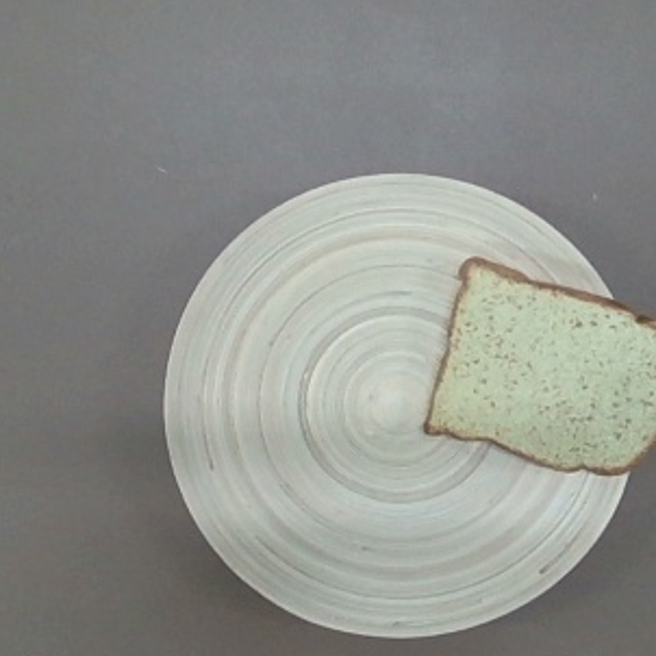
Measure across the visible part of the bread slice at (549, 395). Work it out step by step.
True size ≈ 11.0 cm
Edge pixels: (531, 460), (579, 291)
Size in pixels = sqrt((579 - 531)^2 + (460 - 291)^2) = 176 px
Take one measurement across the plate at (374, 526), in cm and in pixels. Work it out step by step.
True size ≈ 29.7 cm
Edge pixels: (372, 176), (410, 635)
Size in pixels = sqrt((410 - 372)^2 + (635 - 176)^2) = 461 px
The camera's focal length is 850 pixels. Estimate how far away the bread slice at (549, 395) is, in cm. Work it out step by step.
Depth = focal length * true size / size in pixels = 850 * 11.0 / 176 = 53.1 cm
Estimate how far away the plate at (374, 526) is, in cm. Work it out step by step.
Depth = focal length * true size / size in pixels = 850 * 29.7 / 461 = 54.8 cm
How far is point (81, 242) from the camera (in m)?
0.557
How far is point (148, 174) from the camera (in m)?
0.551
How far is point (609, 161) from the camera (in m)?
0.544
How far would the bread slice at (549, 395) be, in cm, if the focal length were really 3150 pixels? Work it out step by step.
Depth = focal length * true size / size in pixels = 3150 * 11.0 / 176 = 196.9 cm
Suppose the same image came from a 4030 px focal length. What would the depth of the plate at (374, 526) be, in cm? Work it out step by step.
Depth = focal length * true size / size in pixels = 4030 * 29.7 / 461 = 259.6 cm
